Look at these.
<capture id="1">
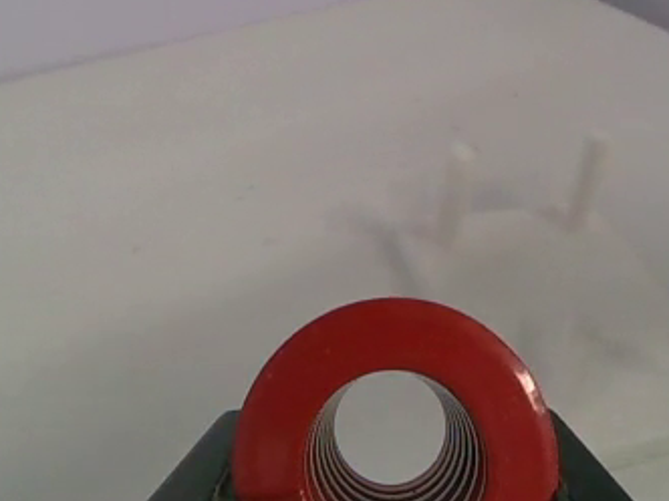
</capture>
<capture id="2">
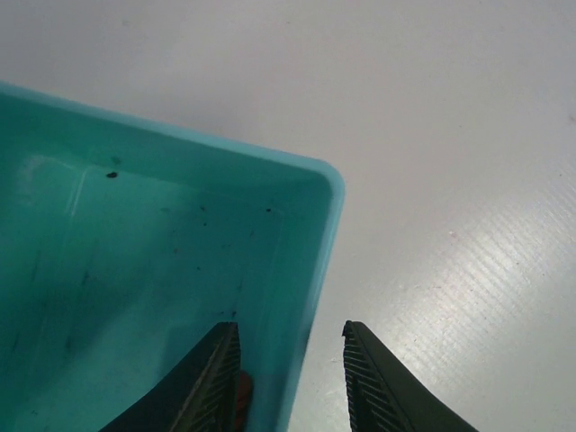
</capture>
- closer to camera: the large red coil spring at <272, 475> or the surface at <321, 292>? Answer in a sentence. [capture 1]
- Of the large red coil spring at <272, 475> and the surface at <321, 292>, nearest the camera position is the large red coil spring at <272, 475>.
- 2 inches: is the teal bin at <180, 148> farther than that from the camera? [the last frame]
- yes
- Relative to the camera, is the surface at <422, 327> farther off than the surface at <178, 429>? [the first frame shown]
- no
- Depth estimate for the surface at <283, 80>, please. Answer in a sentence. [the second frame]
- Relative to the camera, the surface at <283, 80> sits at a depth of 6.3 inches.
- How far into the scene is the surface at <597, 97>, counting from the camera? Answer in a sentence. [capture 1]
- Seen from the camera, the surface at <597, 97> lies at a depth of 22.5 inches.
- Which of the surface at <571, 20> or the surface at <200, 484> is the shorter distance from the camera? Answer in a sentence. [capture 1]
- Comparing the surface at <571, 20> and the surface at <200, 484>, the smaller distance from the camera belongs to the surface at <200, 484>.
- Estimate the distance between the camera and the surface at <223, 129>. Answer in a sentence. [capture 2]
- The range from the camera to the surface at <223, 129> is 6.2 inches.
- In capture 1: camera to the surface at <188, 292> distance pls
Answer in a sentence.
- The estimated depth of the surface at <188, 292> from the camera is 15.4 inches.
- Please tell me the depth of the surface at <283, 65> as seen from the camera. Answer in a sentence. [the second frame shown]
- The surface at <283, 65> sits 6.3 inches from the camera.
